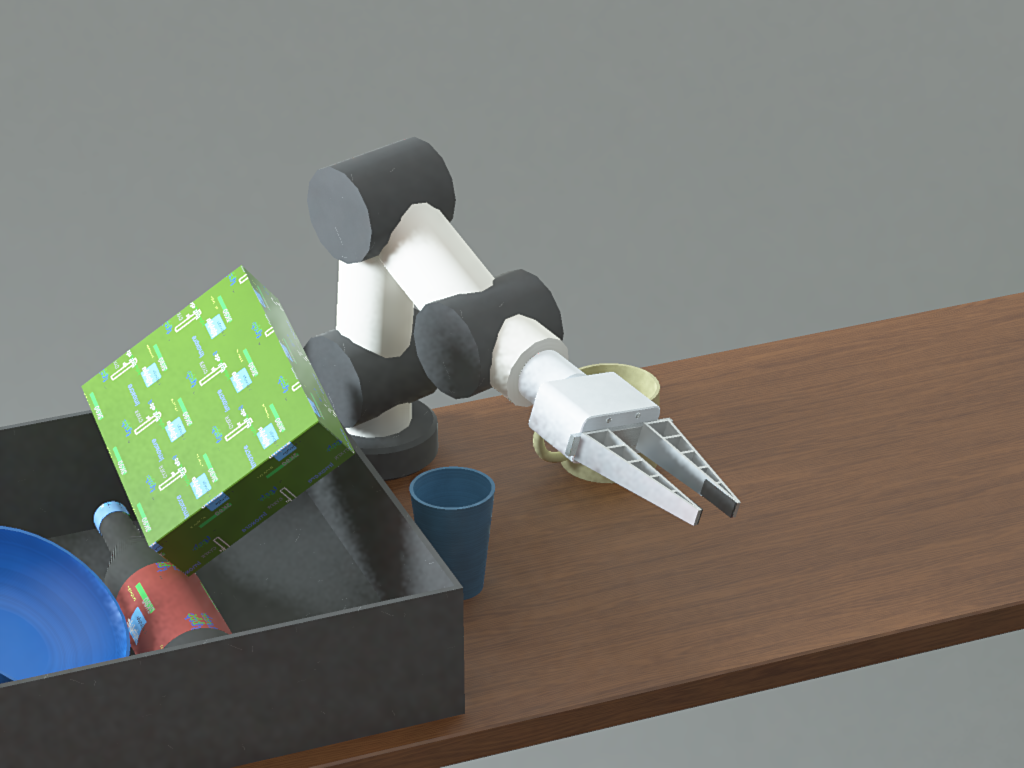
The cup at (456,520) and the box at (216,422) sit about 0.22 m from each other.
In the depth comparison of pixel (617,173) and pixel (120,641), the closer one is pixel (120,641).
Measured point to point, pixel (370,705) and pixel (120,641) are 0.21 m apart.
In the real scene, pixel (243,590) and pixel (205,554) are separated by 0.13 m, point to point.
The z-distance from the camera to the box at (216,422) is 2.59 m.
Taking depth into account, pixel (3,249) and pixel (617,173) are 1.12 m apart.
